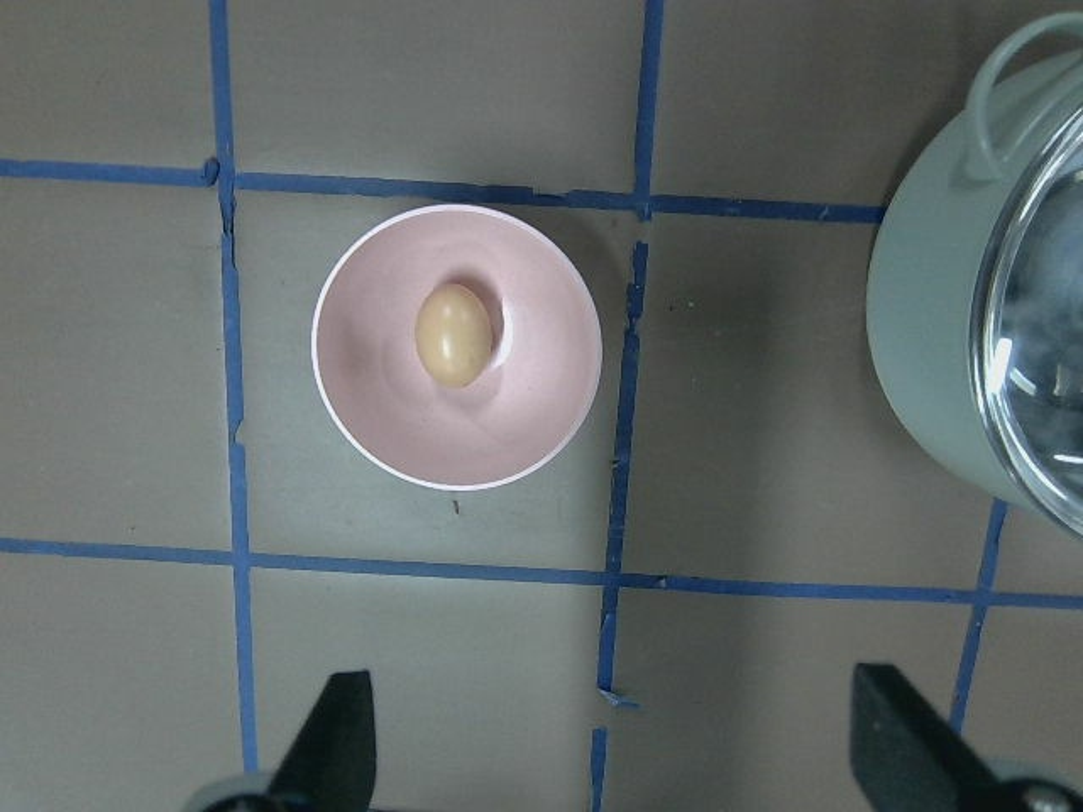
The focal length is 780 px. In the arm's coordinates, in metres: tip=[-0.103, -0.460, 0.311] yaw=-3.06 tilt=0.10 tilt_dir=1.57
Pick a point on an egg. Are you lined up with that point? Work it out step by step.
Egg: pixel (452, 330)
Spot straight below the gripper: (576, 419)
Offset right in the picture ≈ -0.067 m
Offset up in the picture ≈ 0.045 m
Picture right, in the arm's axes = (cos(yaw), sin(yaw)) = (cos(-3.06), sin(-3.06)) = (-0.997, -0.082)
Picture up, in the arm's axes = (-sin(yaw), cos(yaw)) = (0.082, -0.997)
Move = offset right × picture right + offset up × picture up = -0.067 × (-0.997, -0.082) + 0.045 × (0.082, -0.997) = (0.070, -0.039) m
New position = tip + move = (-0.103, -0.460) + (0.070, -0.039) = (-0.033, -0.499) m
Distance to move = √(0.070² + (-0.039)²) = 0.080 m
Lined up (within 0.02 m)? 0.080 ≥ 0.02, so no
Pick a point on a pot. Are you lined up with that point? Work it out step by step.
Pot: pixel (975, 271)
Spot straight below the gripper: (576, 419)
Offset right in the picture ≈ 0.168 m
Offset up in the picture ≈ 0.074 m
Picture right, in the arm's axes = (cos(yaw), sin(yaw)) = (cos(-3.06), sin(-3.06)) = (-0.997, -0.082)
Picture up, in the arm's axes = (-sin(yaw), cos(yaw)) = (0.082, -0.997)
Move = offset right × picture right + offset up × picture up = 0.168 × (-0.997, -0.082) + 0.074 × (0.082, -0.997) = (-0.161, -0.088) m
New position = tip + move = (-0.103, -0.460) + (-0.161, -0.088) = (-0.264, -0.548) m
Distance to move = √((-0.161)² + (-0.088)²) = 0.183 m
Lined up (within 0.02 m)? 0.183 ≥ 0.02, so no
